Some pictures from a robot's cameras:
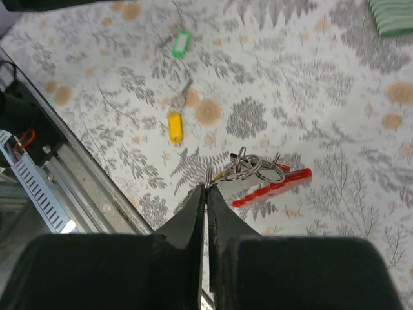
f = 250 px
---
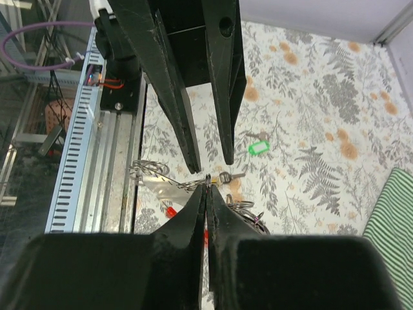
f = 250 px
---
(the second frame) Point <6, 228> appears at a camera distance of 38.1 cm.
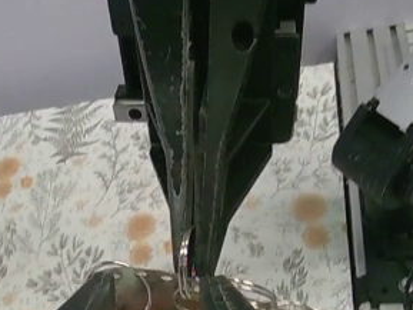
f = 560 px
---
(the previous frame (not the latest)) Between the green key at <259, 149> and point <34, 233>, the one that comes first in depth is point <34, 233>.
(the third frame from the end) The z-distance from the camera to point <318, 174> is 31.9 cm.
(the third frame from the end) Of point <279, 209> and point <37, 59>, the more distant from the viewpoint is point <37, 59>.
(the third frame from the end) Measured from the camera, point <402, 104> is 30.9 cm away.
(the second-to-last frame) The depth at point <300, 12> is 73.2 cm.
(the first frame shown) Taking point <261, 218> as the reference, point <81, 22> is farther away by 16.9 cm.
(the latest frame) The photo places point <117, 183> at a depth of 73.9 cm.
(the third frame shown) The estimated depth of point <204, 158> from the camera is 18.4 cm.
